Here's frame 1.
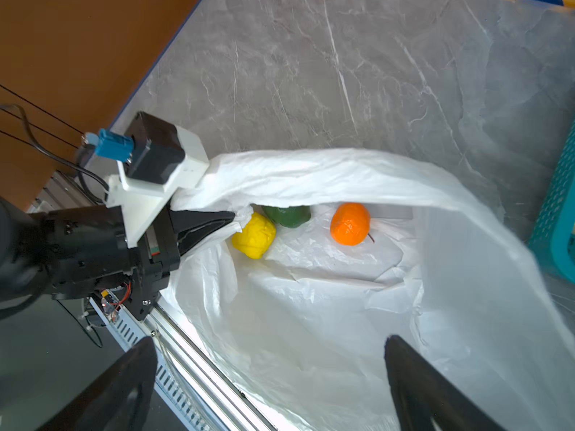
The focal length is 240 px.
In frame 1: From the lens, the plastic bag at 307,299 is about 38.8 cm away.
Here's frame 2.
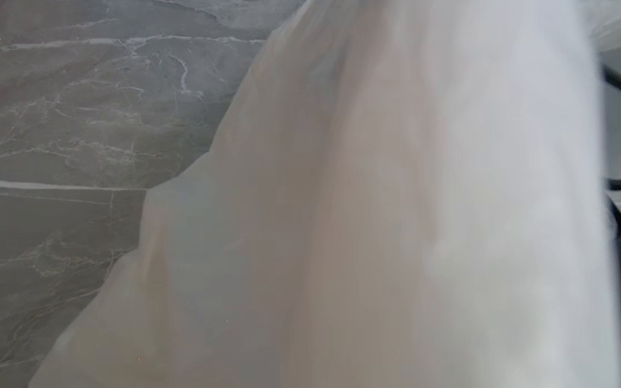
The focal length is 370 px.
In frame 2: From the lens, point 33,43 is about 36.6 cm away.
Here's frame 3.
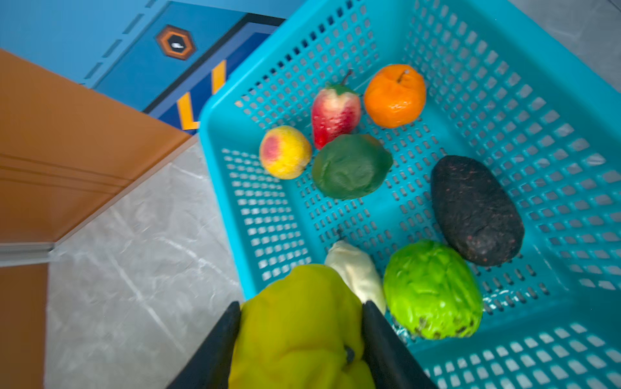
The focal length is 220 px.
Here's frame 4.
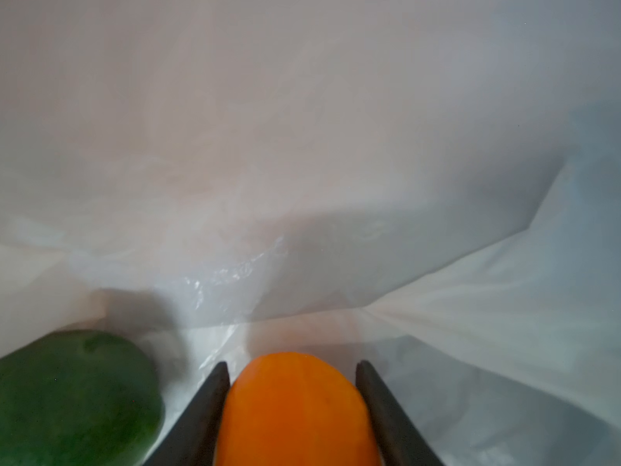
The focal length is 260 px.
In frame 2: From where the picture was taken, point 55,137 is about 32.5 cm away.
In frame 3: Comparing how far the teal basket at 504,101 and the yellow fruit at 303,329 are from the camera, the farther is the teal basket.
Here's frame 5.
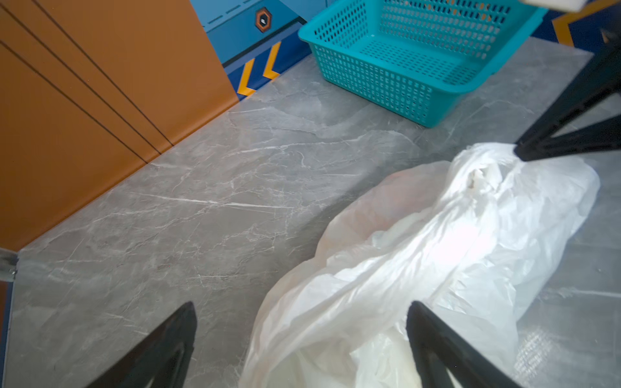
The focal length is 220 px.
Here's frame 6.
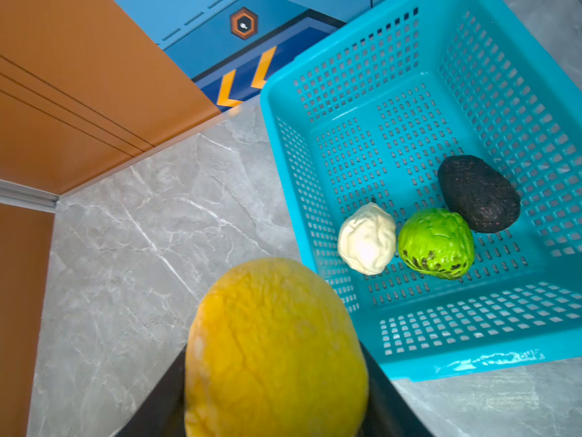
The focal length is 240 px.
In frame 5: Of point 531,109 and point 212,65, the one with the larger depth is point 212,65.
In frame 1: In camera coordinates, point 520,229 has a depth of 36.2 cm.
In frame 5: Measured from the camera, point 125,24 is 38.5 cm away.
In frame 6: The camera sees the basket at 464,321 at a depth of 24.9 cm.
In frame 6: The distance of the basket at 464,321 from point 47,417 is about 80.9 cm.
